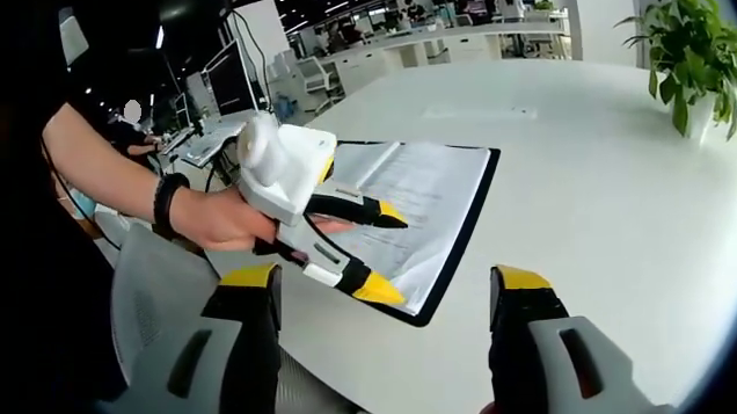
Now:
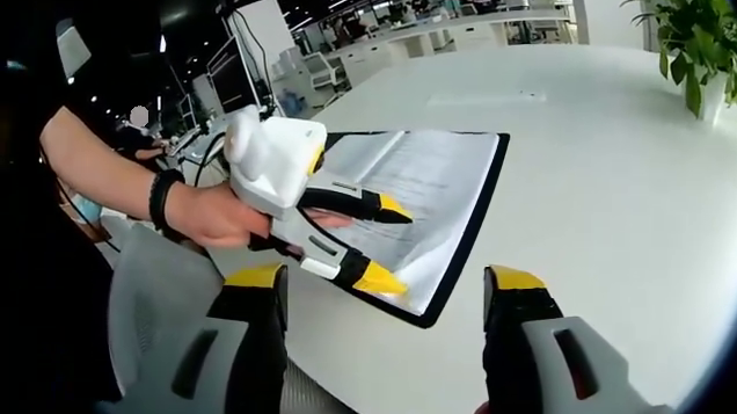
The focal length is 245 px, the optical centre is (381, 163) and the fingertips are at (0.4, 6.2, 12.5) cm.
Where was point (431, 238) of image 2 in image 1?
[425, 249]
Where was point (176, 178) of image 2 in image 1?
[182, 182]
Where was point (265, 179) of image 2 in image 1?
[279, 185]
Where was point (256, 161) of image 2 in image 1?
[272, 168]
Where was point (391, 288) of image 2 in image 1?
[389, 296]
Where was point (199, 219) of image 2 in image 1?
[205, 223]
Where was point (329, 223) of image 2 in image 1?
[330, 228]
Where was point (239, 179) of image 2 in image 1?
[250, 184]
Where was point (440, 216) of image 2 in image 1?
[434, 226]
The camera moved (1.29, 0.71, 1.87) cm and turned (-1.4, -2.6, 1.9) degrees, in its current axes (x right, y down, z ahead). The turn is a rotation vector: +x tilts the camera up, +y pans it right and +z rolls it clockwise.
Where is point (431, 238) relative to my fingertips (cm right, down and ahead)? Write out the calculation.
Same point in image 1: (425, 249)
Lens distortion: small
With the camera's turn undone = (425, 249) rotated by (1.4, 2.6, -1.9) degrees = (439, 241)
Disparity in x = 439 - 431 = 8 px, too small to triangulate
Depth ~ 24.7 cm
Right of the camera ~ 5.4 cm
Down from the camera ~ 7.9 cm
Offset = (right, down, depth) - fingertips = (5.4, 7.9, 24.7) - (0.4, 6.2, 12.5) = (5.0, 1.7, 12.2) cm
Between the fingers? no
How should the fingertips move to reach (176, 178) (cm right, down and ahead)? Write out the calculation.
Same point in image 1: (182, 182)
Lens distortion: too large to triangulate
Depth ~ 18.3 cm
Right of the camera ~ -20.6 cm
Down from the camera ~ 1.4 cm
Offset = (right, down, depth) - fingertips = (-20.6, 1.4, 18.3) - (0.4, 6.2, 12.5) = (-21.0, -4.8, 5.8) cm
Between the fingers? no
